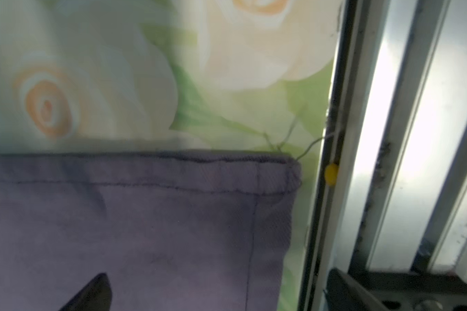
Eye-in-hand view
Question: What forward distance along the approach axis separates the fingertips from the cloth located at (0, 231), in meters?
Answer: 0.035 m.

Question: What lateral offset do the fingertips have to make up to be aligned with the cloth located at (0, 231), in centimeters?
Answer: Left 11.8 cm.

